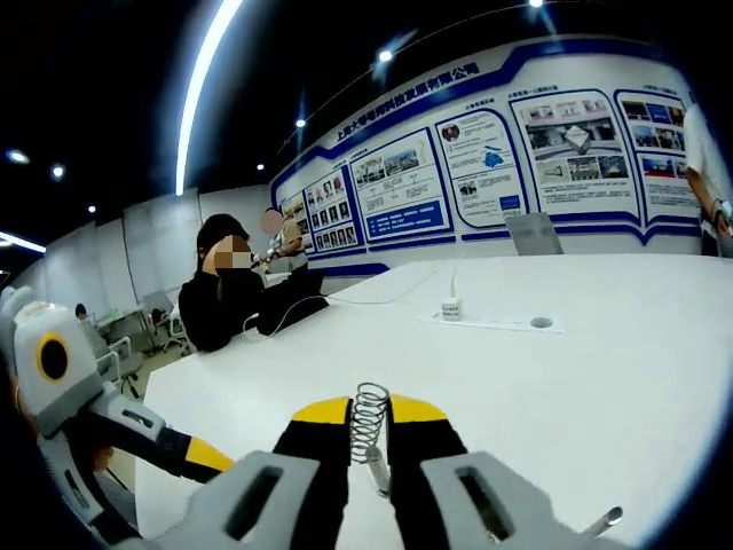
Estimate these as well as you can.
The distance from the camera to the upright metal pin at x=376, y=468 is 126 mm.
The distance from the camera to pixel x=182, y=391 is 327 mm.
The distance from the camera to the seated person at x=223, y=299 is 605 mm.
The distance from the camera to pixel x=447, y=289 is 633 mm.
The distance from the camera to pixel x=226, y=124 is 2333 mm.
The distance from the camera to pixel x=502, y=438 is 160 mm.
